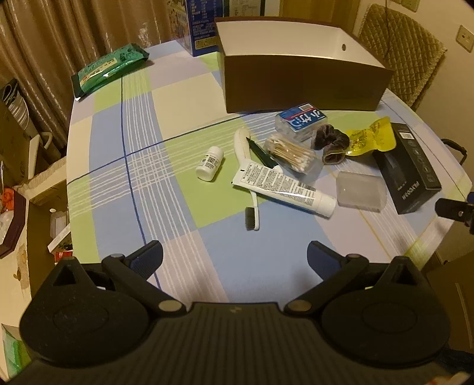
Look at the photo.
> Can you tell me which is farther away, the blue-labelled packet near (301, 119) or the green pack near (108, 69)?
green pack
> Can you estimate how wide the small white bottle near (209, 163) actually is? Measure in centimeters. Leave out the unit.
2.6
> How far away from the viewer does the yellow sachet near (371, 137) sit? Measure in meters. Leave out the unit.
0.296
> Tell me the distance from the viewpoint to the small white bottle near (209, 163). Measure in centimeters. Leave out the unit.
30.2
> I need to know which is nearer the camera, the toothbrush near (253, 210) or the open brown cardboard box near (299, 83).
toothbrush
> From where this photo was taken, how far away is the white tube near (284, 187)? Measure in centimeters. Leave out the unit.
28.4
